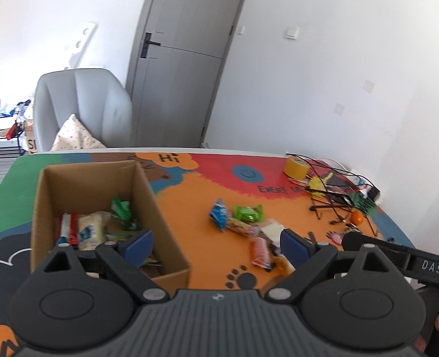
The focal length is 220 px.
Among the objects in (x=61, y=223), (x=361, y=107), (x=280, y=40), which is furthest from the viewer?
(x=280, y=40)

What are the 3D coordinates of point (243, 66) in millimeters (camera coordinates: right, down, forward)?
(203, -925, 1590)

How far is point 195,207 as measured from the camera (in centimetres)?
42.6

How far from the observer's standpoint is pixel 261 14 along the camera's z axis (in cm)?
132.4

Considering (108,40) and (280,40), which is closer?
(280,40)

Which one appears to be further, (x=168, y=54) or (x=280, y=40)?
(x=168, y=54)

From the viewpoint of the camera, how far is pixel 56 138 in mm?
619

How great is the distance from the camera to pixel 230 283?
29.5cm

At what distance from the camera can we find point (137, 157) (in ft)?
1.700

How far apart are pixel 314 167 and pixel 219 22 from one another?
1.640 meters

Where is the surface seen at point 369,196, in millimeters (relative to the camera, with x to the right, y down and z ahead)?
(575, 66, 674)

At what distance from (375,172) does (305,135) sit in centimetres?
45.3

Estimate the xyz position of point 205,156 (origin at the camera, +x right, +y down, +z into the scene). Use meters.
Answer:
(-0.041, -0.065, 0.628)

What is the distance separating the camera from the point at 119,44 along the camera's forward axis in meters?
1.383

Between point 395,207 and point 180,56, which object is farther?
point 180,56

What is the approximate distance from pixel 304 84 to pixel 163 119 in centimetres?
136.5

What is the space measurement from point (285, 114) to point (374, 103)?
57.9 cm

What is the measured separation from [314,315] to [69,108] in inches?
37.70

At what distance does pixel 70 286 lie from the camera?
5.3 cm

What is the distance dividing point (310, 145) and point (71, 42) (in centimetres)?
190.6

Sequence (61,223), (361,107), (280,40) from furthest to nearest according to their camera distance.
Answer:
(280,40) > (361,107) > (61,223)

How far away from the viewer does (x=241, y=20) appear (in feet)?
5.180

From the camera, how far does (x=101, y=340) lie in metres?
0.035
